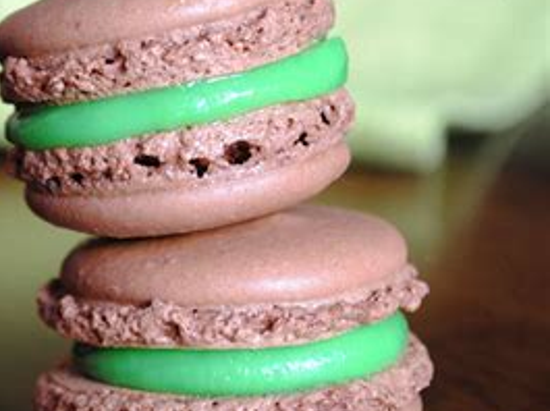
Input: What does the mint green filling at (x=181, y=100) measure lengthwise?
(A) 4 cm
(B) 2 cm
Output: (A)
Input: I need the length of the top macaron shell at (x=237, y=281).
(A) 4 cm
(B) 1 cm
(C) 2 cm
Output: (A)
Input: How far apart, point to point, are the mint green filling at (x=181, y=100) and the brown macaron at (x=239, y=351)?
(A) 6 cm
(B) 3 cm
Output: (B)
